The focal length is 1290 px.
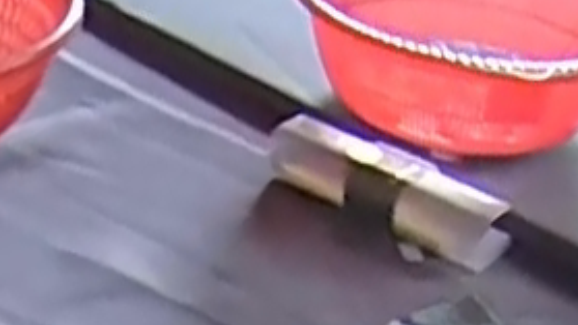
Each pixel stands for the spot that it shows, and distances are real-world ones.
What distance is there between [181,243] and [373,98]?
185 mm

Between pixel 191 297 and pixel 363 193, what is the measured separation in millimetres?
136

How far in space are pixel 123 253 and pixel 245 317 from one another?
0.287ft

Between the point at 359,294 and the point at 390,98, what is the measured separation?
18.7 cm

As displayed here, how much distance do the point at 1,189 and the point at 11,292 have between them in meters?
0.11

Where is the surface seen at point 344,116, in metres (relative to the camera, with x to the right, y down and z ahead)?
(0.037, -0.030, 0.865)

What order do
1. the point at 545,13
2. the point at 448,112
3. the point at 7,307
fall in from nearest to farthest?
1. the point at 7,307
2. the point at 448,112
3. the point at 545,13

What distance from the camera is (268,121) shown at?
0.88 meters

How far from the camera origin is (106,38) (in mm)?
972

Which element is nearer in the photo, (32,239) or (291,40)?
(32,239)

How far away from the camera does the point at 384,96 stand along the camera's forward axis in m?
0.85

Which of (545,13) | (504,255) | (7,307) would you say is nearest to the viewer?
(7,307)

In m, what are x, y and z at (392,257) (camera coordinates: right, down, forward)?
(0.061, 0.056, 0.759)

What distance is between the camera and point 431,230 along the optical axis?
752 mm

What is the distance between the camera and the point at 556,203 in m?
0.84

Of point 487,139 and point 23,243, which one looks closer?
point 23,243

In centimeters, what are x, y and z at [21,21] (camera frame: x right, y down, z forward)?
(-16.8, -8.9, 84.0)

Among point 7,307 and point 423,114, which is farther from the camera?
point 423,114

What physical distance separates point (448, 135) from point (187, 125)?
174 mm

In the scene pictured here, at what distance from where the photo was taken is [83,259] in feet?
2.38

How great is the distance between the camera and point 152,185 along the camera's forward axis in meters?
0.80

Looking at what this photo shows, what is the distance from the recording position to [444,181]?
0.76 metres

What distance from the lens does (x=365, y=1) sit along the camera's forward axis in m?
0.95
